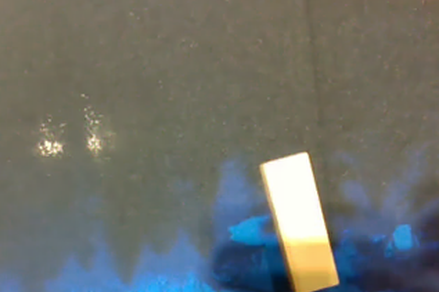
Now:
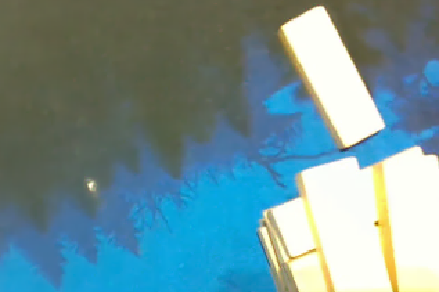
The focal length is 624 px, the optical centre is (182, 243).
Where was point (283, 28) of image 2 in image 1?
[264, 165]
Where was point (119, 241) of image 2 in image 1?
out of view
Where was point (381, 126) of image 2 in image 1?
[336, 282]
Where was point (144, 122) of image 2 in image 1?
[105, 222]
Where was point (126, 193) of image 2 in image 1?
[72, 288]
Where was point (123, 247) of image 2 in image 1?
out of view
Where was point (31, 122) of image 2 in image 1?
out of view
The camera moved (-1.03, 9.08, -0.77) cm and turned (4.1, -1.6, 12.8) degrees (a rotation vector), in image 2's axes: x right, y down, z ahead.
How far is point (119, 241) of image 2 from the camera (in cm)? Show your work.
Same point in image 1: out of view, so can't triangulate
Depth by eye ~ 35.8 cm
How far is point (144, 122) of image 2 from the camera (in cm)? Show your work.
Same point in image 1: (105, 222)
Lens distortion: small
With the camera's turn undone = (105, 222) rotated by (-4.1, 1.6, -12.8) degrees = (125, 282)
Disparity in y = 282 - 122 = 160 px
Pixels from centre = 282 - 243 = 39 px
Depth = (focal length * move down - pixels from centre * move ahead) / disparity = (624 * 9.08 - 39 * (-0.77)) / 160 = (5665.92 - (-30.03)) / 160 = 5695.95 / 160 = 35.6 cm
